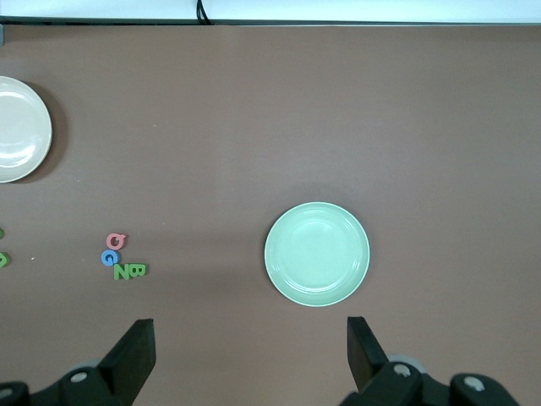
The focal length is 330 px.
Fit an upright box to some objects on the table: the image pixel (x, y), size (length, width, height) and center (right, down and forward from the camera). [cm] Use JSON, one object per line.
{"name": "mint green plate", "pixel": [317, 254], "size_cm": [19.3, 19.1, 1.8], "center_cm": [8.9, 9.8, 62.8]}

